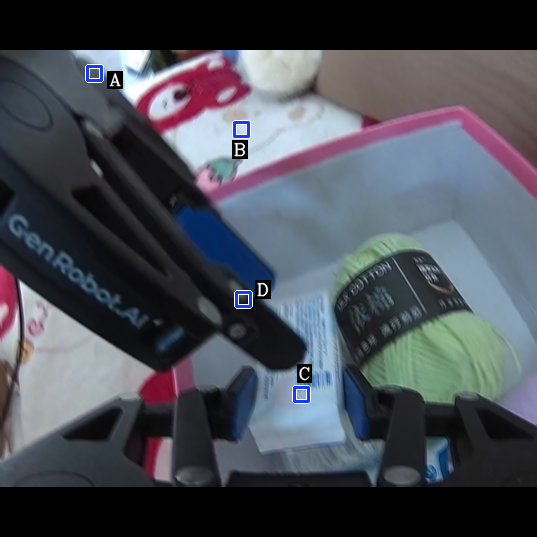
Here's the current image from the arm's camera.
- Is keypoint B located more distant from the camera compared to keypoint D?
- yes
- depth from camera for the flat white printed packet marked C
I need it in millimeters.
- It's about 128 mm away.
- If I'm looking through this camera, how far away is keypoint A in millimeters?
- Approximately 125 mm.
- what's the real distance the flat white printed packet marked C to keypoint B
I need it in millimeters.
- About 400 mm.
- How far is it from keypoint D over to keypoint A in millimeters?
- Roughly 122 mm.
